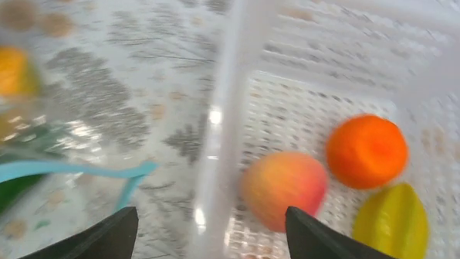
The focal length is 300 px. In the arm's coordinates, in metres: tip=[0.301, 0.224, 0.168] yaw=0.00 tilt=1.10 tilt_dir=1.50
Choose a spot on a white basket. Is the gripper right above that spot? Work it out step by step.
White basket: at (315, 56)
Going straight down, the gripper lands at: (200, 222)
Offset right in the image ≈ 0.130 m
Offset up in the image ≈ 0.184 m
Image right, in the arm's axes = (cos(yaw), sin(yaw)) = (cos(0.00), sin(0.00)) = (1.000, 0.000)
Image up, in the arm's axes = (-sin(yaw), cos(yaw)) = (0.000, 1.000)
Move = offset right · image right + offset up · image up = 0.130 · (1.000, 0.000) + 0.184 · (0.000, 1.000) = (0.130, 0.184) m
Goal = tip + move = (0.301, 0.224) + (0.130, 0.184) = (0.431, 0.408) m
Length of the move = √(0.130² + 0.184²) = 0.225 m
Lined up (within 0.02 m)? 0.225 ≥ 0.02, so no
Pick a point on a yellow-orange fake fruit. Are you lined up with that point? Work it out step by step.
Yellow-orange fake fruit: at (280, 181)
Going straight down, the gripper lands at: (200, 222)
Offset right in the image ≈ 0.069 m
Offset up in the image ≈ 0.036 m
Image right, in the arm's axes = (cos(yaw), sin(yaw)) = (cos(0.00), sin(0.00)) = (1.000, 0.000)
Image up, in the arm's axes = (-sin(yaw), cos(yaw)) = (0.000, 1.000)
Move = offset right · image right + offset up · image up = 0.069 · (1.000, 0.000) + 0.036 · (0.000, 1.000) = (0.069, 0.036) m
Goal = tip + move = (0.301, 0.224) + (0.069, 0.036) = (0.370, 0.260) m
Length of the move = √(0.069² + 0.036²) = 0.078 m
Lined up (within 0.02 m)? 0.078 ≥ 0.02, so no
